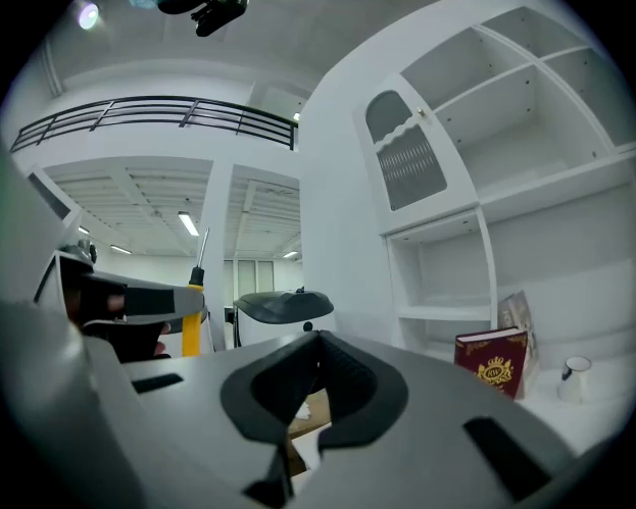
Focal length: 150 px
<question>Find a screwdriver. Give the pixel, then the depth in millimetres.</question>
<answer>(192, 323), 121 mm</answer>
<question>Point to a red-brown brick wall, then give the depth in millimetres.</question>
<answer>The camera can't see the red-brown brick wall from here.</answer>
